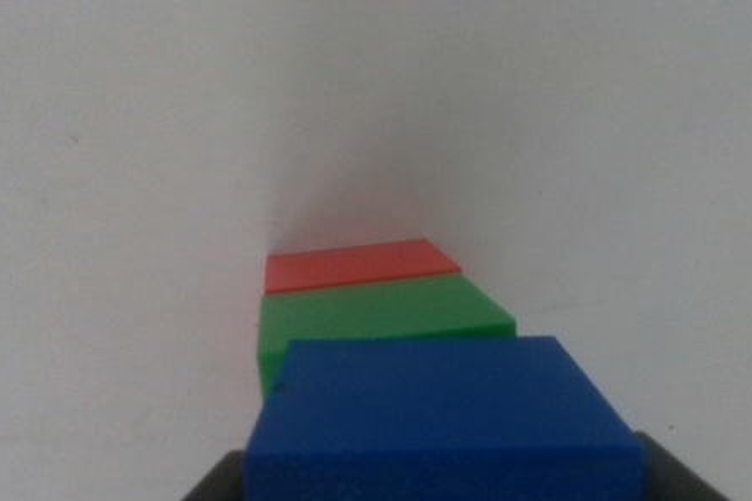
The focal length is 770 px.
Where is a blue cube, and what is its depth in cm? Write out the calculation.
Position in the image: (444, 454)
Endpoints: (244, 475), (642, 475)
Apparent span = 642 − 244 = 398 px
Real span ≈ 5.2 cm
Distance from the camera = focal length × real span / apparent span = 770 × 5.2 / 398 = 10.1 cm
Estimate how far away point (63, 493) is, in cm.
24.1
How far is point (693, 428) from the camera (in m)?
0.274
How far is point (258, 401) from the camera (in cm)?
24.5
